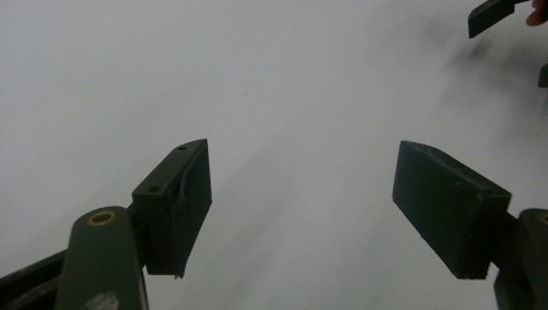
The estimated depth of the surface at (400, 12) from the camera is 30.5 cm.
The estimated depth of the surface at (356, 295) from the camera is 16.0 cm.
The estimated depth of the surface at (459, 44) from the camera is 29.4 cm.
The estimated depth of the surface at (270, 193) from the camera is 18.1 cm.
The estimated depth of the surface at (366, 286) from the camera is 16.3 cm.
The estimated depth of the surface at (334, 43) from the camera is 26.4 cm.
